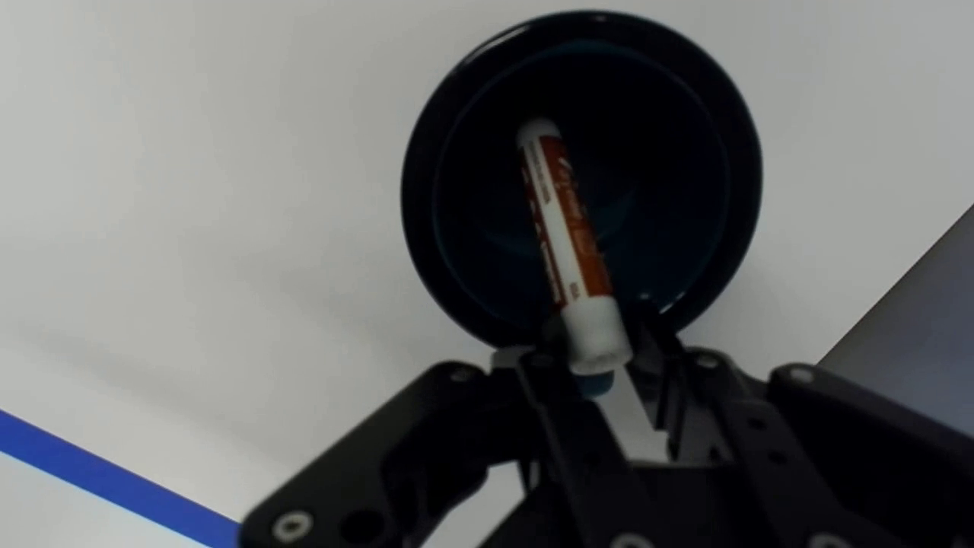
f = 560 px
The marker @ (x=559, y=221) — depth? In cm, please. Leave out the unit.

17.1

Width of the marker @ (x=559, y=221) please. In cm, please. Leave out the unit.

1.6

